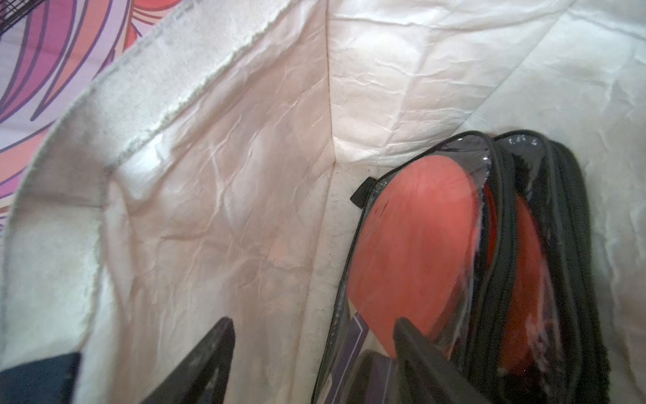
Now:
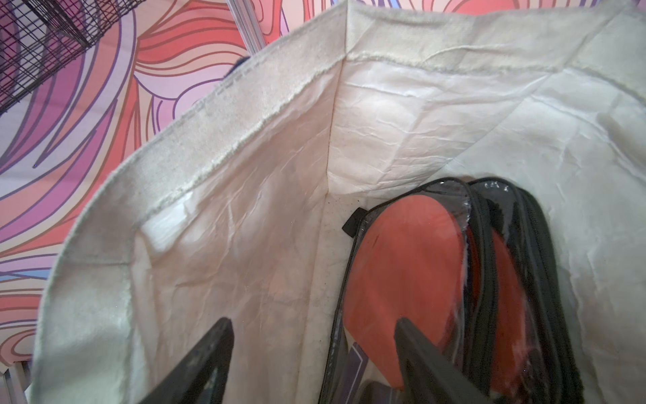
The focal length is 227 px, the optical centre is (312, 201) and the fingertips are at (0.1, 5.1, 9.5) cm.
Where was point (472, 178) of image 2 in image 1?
[495, 135]
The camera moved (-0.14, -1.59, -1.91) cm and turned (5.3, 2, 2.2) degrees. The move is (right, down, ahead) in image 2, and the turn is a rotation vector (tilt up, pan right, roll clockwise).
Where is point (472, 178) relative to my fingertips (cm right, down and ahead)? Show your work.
In image 1: (495, 135)
Lens distortion: small
Corrected for the turn = (495, 135) rotated by (-5.3, -2, -2.2) degrees = (476, 152)
Shift in y = 152 - 178 = -26 px
Pixels from centre = 152 - 201 = -49 px
Depth = (focal length * move down - pixels from centre * move ahead) / shift = (227 * (-1.59) - (-49) * (-1.91)) / (-26) = (-360.93 - 93.59) / (-26) = -454.52 / (-26) = 17.5 cm
Right of the camera = (x - centre x) * depth / focal length = (472 - 312) * 17.5 / 227 = 12.3 cm
Down from the camera = (y - centre y) * depth / focal length = (178 - 201) * 17.5 / 227 = -1.8 cm
Offset = (right, down, depth) - fingertips = (12.3, -1.8, 17.5) - (0.1, 5.1, 9.5) = (12.2, -6.9, 8.0) cm
Would closing now pinch that exact spot? no
